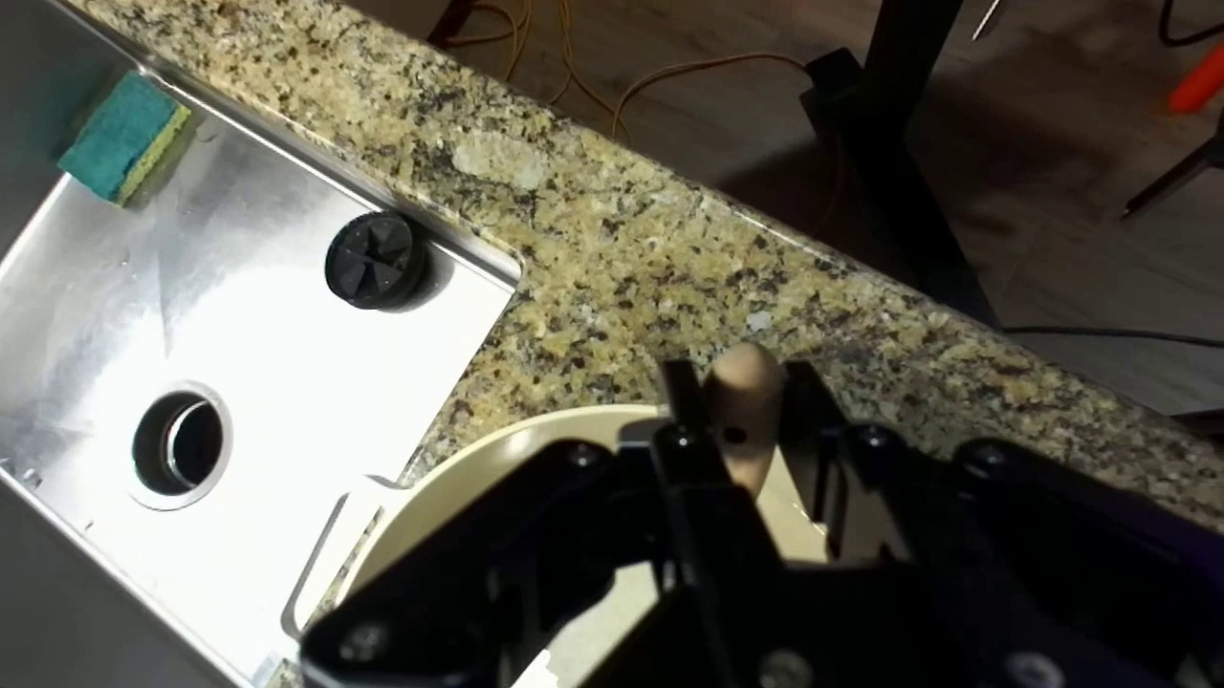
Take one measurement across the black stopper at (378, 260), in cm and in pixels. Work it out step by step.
Physical size ≈ 8.5 cm
Edges: (335, 237), (420, 284)
Size in pixels = √((420 - 335)² + (284 - 237)²) = 97 px
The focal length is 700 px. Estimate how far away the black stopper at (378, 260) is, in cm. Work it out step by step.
Depth = focal length × physical size / size in pixels = 700 × 8.5 / 97 = 61.3 cm
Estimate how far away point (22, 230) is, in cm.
66.8
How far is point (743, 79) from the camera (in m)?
1.330
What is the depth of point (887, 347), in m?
0.372
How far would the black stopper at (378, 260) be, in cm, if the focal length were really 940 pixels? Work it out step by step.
Depth = focal length × physical size / size in pixels = 940 × 8.5 / 97 = 82.4 cm
